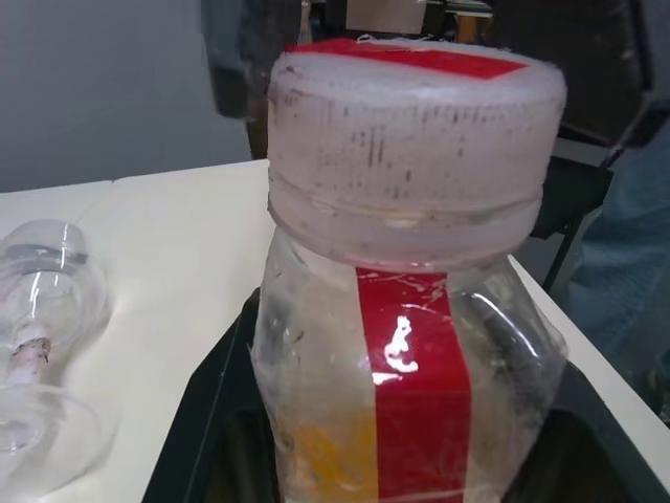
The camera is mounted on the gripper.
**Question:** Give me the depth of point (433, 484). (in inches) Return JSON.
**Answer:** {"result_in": 2.3}

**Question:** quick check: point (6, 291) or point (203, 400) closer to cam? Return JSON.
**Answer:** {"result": "point (203, 400)"}

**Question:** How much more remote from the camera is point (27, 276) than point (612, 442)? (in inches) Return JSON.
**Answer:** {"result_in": 7.4}

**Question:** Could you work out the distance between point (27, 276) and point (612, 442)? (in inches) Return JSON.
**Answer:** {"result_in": 11.6}

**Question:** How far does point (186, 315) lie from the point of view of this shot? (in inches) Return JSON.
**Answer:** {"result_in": 11.3}

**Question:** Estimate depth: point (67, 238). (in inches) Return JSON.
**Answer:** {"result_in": 11.1}

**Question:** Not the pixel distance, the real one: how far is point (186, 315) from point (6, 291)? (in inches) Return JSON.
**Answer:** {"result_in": 4.1}

